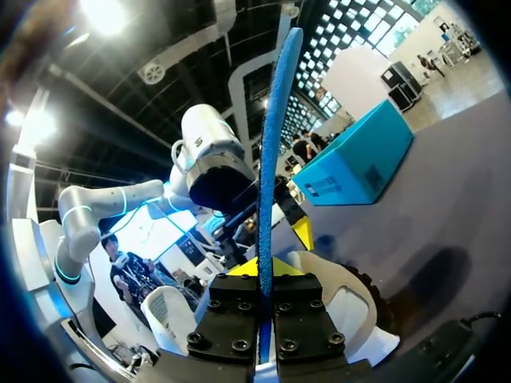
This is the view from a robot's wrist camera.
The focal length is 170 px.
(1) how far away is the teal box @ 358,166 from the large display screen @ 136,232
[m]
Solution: Roughly 2.110m
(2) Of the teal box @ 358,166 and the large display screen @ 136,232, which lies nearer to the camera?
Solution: The teal box
